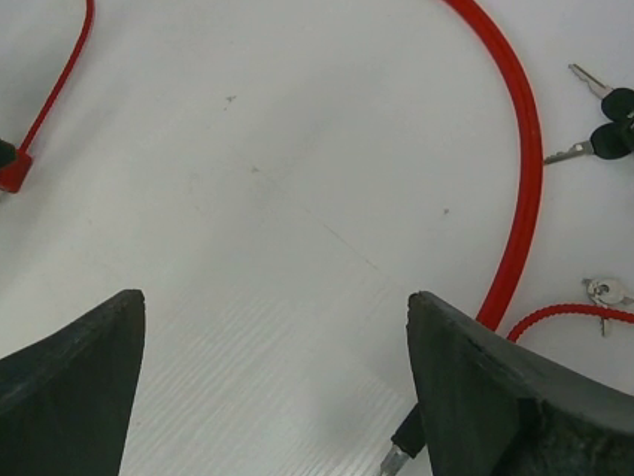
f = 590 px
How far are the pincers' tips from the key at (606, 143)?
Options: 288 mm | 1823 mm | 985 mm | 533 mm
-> 288 mm
